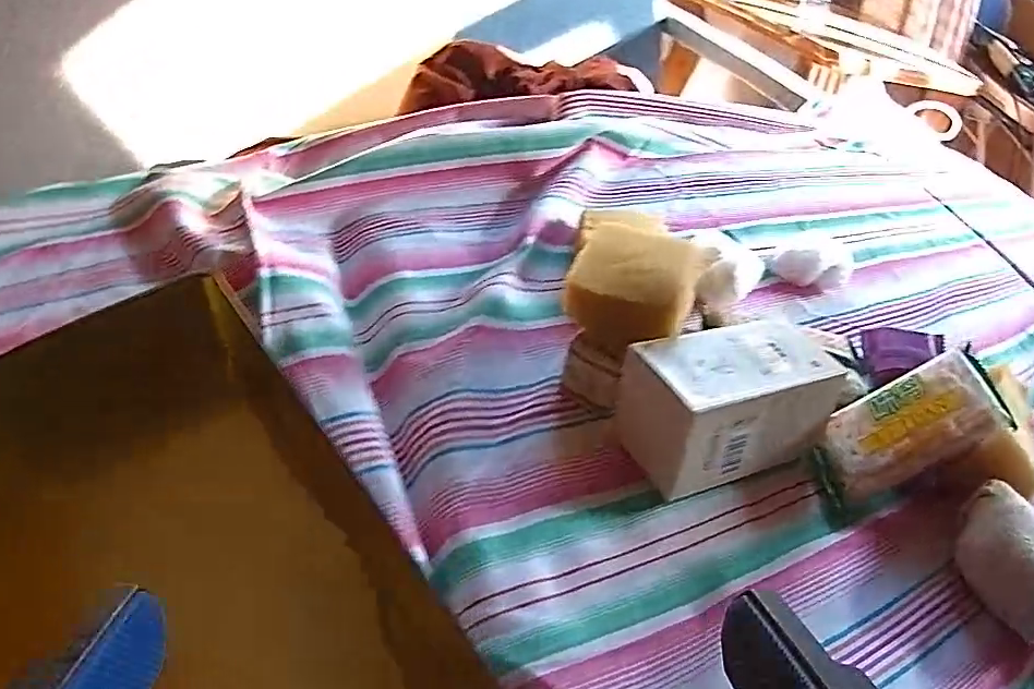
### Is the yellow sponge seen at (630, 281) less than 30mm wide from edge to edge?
No

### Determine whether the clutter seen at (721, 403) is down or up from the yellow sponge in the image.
Down

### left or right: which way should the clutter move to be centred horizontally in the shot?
Left

